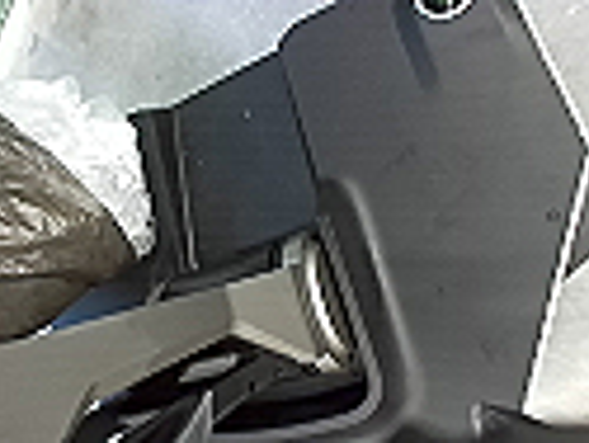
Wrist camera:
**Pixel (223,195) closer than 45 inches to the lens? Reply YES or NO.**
YES

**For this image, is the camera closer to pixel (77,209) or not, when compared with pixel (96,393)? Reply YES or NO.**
NO

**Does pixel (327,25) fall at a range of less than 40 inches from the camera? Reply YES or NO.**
YES

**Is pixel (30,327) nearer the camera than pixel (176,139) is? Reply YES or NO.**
YES

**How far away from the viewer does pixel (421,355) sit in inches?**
14.8

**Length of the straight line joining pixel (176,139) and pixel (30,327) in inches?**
10.6

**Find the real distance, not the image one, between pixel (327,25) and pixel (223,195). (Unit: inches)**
8.7

